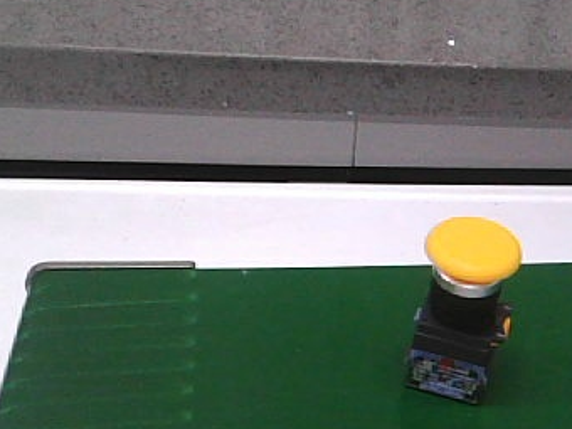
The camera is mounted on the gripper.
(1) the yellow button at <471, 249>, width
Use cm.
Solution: 3.6cm.
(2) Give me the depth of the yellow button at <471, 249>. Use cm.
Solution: 31.4cm.
